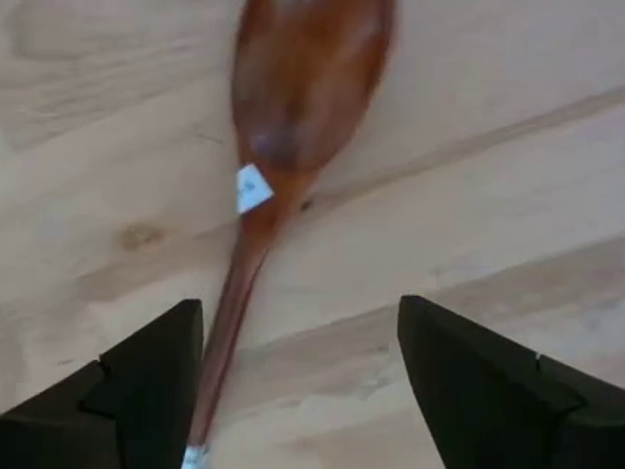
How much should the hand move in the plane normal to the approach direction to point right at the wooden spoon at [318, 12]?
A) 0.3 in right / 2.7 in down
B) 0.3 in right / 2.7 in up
B
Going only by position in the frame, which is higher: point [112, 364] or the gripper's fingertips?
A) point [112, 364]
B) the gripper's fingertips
B
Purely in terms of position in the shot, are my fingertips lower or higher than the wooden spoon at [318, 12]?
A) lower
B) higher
A
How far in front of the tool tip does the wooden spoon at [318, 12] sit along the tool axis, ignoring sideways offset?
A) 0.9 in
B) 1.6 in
B
